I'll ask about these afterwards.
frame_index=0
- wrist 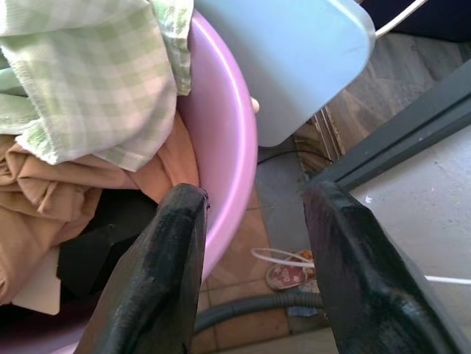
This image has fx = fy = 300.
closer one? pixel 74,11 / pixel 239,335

Pixel 74,11

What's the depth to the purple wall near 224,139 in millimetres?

226 millimeters

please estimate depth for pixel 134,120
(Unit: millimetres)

207 millimeters

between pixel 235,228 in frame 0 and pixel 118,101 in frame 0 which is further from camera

Pixel 118,101 in frame 0

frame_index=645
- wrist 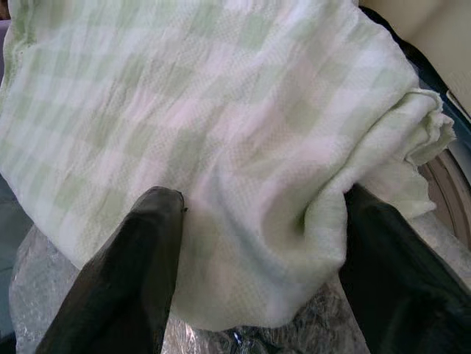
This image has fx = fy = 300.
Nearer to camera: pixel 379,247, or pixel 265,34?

Pixel 379,247

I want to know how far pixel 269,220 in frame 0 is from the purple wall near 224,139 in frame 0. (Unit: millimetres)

599 millimeters

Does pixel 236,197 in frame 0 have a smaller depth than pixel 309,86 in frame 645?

No

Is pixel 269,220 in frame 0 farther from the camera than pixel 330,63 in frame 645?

Yes

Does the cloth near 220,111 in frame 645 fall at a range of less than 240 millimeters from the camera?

Yes

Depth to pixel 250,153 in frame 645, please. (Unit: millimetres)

90 millimeters

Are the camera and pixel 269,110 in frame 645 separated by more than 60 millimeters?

Yes

